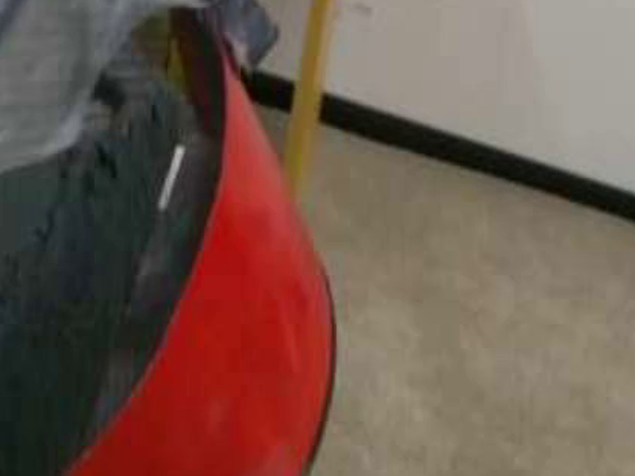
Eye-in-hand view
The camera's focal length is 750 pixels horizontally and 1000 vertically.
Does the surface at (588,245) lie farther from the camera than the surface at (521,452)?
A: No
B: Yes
B
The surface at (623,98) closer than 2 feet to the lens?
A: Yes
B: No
B
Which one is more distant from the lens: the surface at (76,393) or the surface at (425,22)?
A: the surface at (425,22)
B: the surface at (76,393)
A
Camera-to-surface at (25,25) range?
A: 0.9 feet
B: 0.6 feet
B
